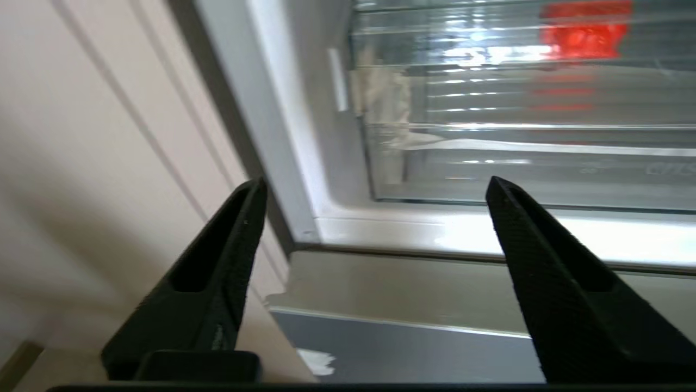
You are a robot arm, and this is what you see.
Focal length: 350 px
1. How far off is point 373,100 from whoever took this picture? Measure in cm. Digits only.
24.3
2. Point 456,167 and point 274,365: which of them is farther from the lens?
point 274,365
3. How distant is point 456,167 from point 274,365? Measure in cm. Digits only.
63.4
